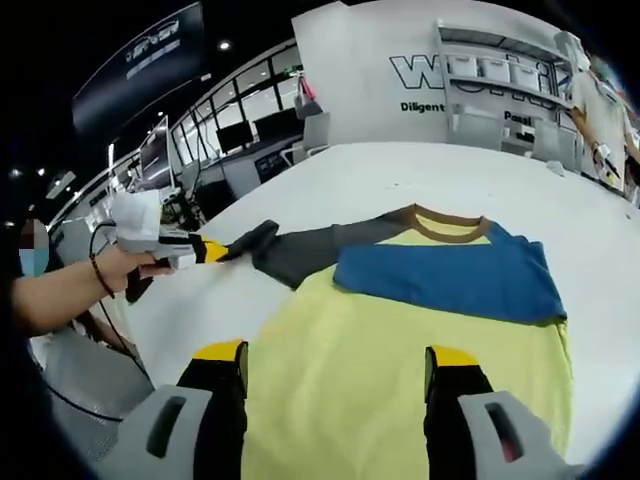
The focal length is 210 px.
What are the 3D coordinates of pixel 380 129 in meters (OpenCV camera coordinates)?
(0.599, -1.507, 2.276)

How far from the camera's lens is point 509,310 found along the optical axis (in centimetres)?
16.4

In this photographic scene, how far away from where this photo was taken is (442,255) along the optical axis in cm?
25.4

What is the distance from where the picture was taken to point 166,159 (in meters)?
0.44

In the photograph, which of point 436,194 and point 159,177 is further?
point 159,177

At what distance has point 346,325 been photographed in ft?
0.68

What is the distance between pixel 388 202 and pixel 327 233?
15.0cm

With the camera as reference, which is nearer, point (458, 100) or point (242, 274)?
point (242, 274)

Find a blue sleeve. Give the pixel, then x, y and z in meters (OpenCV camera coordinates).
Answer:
[450, 280], at (0.139, 0.035, 0.220)

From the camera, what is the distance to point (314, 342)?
0.20m

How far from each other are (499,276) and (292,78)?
392.2cm

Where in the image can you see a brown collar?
(445, 225)

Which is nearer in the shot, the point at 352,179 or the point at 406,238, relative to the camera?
the point at 406,238

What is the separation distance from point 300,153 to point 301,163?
153.3cm

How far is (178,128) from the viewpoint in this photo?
13.724 ft

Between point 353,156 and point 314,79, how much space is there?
2162mm

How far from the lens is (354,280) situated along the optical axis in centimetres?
24.9

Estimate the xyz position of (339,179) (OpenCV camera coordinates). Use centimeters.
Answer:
(2.0, -20.1, 57.4)

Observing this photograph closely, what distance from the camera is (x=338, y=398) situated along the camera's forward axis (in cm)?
14.8
